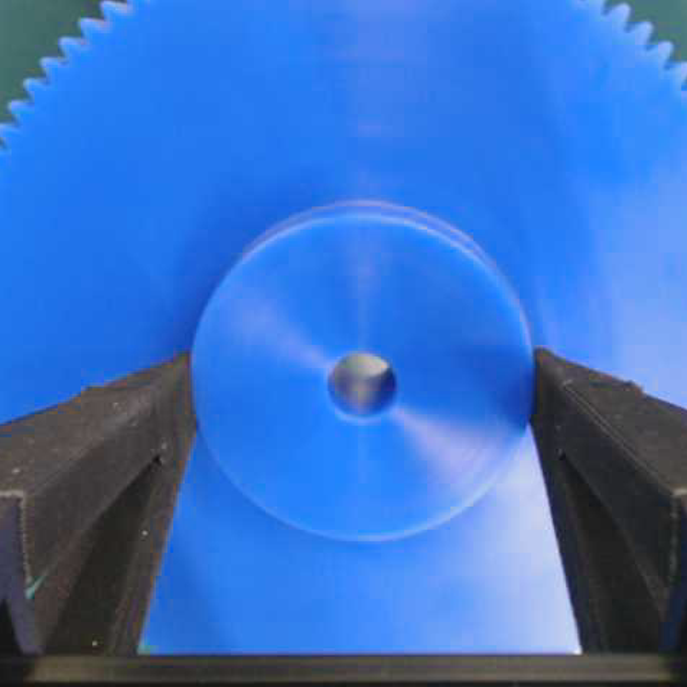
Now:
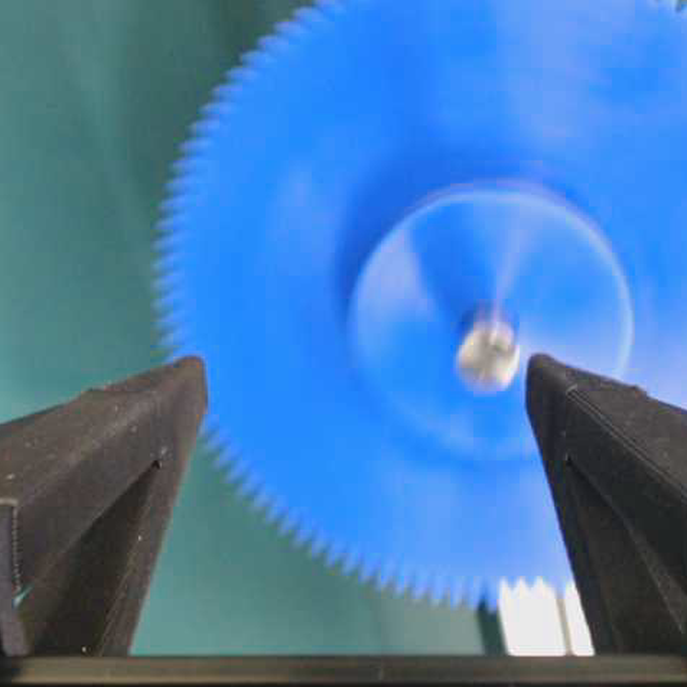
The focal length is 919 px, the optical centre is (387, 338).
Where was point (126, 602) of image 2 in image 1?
on the gripper
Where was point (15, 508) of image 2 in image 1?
on the gripper
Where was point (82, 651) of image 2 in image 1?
on the gripper
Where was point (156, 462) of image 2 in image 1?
on the gripper
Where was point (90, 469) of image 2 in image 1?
on the gripper
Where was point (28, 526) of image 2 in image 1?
on the gripper
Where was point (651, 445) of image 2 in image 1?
on the gripper
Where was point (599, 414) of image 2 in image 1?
on the gripper
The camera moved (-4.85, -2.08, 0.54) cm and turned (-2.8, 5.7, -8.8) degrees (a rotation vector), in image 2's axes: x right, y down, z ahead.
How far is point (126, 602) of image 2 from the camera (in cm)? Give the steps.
Match in image 1: it moves with the camera, so can't triangulate
Estimated depth ≈ 13.5 cm
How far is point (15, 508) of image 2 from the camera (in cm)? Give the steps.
Match in image 1: it moves with the camera, so can't triangulate
Estimated depth ≈ 9.9 cm
